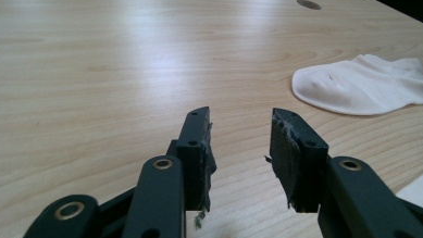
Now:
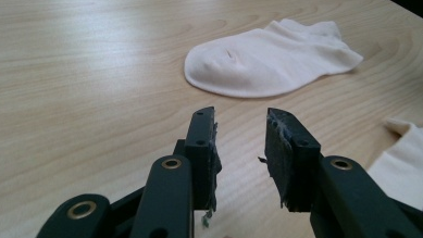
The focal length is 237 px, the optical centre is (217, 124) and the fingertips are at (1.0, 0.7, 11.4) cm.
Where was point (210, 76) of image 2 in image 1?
[316, 93]
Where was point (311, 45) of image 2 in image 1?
[396, 77]
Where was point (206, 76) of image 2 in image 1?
[313, 93]
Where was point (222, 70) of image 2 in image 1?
[327, 89]
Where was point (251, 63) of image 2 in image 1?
[349, 86]
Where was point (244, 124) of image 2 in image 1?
[342, 135]
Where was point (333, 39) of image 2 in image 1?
[416, 74]
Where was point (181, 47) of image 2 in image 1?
[284, 69]
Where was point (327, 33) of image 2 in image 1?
[411, 68]
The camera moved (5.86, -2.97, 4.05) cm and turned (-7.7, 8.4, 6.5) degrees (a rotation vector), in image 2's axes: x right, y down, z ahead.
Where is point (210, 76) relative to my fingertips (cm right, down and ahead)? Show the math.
Same point in image 1: (316, 93)
Lens distortion: small
Corrected for the turn = (316, 93) rotated by (7.7, -8.4, -6.5) degrees = (274, 53)
Parallax in x = 274 - 210 = 64 px
Pixels from centre = 274 - 217 = 57 px
Depth = (focal length * move right - pixels from centre * move ahead) / parallax = (237 * 5.86 - 57 * 4.05) / 64 = (1388.82 - 230.85) / 64 = 1157.97 / 64 = 18.1 cm
Right of the camera = (x - centre x) * depth / focal length = (210 - 217) * 18.1 / 237 = -0.5 cm
Down from the camera = (y - centre y) * depth / focal length = (76 - 124) * 18.1 / 237 = -3.7 cm
Offset = (right, down, depth) - fingertips = (-0.5, -3.7, 18.1) - (1.0, 0.7, 11.4) = (-1.5, -4.4, 6.7) cm
Would the fingertips close on that exact spot? no
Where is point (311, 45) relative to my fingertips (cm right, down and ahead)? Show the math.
Same point in image 1: (396, 77)
Lens distortion: small
Corrected for the turn = (396, 77) rotated by (7.7, -8.4, -6.5) degrees = (345, 31)
Parallax in x = 345 - 311 = 34 px
Pixels from centre = 345 - 217 = 128 px
Depth = (focal length * move right - pixels from centre * move ahead) / parallax = (237 * 5.86 - 128 * 4.05) / 34 = (1388.82 - 518.4) / 34 = 870.42 / 34 = 25.6 cm
Right of the camera = (x - centre x) * depth / focal length = (311 - 217) * 25.6 / 237 = 10.2 cm
Down from the camera = (y - centre y) * depth / focal length = (45 - 124) * 25.6 / 237 = -8.5 cm
Offset = (right, down, depth) - fingertips = (10.2, -8.5, 25.6) - (1.0, 0.7, 11.4) = (9.2, -9.2, 14.2) cm
Would the fingertips close on that exact spot? no
